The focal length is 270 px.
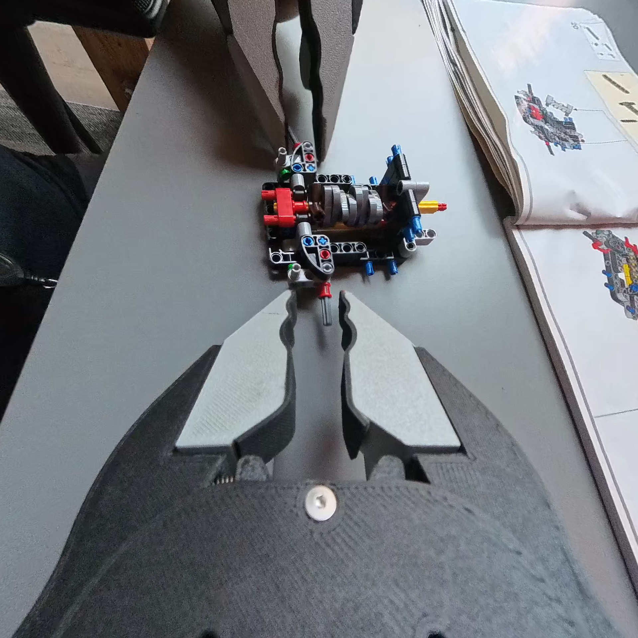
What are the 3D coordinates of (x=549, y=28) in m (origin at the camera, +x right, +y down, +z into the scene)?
(0.234, -0.294, 0.271)

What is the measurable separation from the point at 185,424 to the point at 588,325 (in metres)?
0.239

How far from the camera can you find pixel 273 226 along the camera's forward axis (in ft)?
0.515

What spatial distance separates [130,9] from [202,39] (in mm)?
80

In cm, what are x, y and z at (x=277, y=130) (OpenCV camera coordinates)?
(-2.6, -11.7, 16.7)

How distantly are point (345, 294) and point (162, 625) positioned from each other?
11.2 centimetres

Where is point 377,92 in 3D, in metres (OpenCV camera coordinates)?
(0.048, -0.184, 0.217)

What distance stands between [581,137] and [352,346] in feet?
0.956

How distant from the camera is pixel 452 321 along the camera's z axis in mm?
170

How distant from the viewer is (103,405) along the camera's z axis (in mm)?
132

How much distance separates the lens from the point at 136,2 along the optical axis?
0.220 metres

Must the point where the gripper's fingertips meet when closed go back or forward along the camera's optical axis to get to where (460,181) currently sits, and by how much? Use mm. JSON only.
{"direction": "forward", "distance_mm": 50}

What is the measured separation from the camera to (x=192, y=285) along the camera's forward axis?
0.155 meters

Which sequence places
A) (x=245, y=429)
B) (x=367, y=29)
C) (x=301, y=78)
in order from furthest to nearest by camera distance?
(x=367, y=29) > (x=301, y=78) > (x=245, y=429)

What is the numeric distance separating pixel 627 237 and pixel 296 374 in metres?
0.267

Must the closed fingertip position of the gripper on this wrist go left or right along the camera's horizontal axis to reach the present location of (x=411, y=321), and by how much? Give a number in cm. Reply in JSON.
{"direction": "right", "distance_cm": 5.8}

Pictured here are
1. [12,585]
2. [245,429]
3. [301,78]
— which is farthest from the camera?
[301,78]

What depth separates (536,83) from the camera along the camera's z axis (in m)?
0.241

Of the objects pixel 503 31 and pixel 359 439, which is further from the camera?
pixel 503 31

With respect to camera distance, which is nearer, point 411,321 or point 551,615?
point 551,615

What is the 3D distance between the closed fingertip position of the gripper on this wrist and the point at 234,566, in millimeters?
123

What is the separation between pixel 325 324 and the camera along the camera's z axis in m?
0.153

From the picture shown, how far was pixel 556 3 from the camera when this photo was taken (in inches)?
11.31

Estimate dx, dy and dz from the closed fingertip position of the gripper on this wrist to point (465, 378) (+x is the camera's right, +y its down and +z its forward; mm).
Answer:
(88, 50, 8)

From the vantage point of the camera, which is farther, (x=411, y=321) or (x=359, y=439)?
(x=411, y=321)

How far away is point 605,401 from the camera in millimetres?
164

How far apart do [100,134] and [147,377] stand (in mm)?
1267
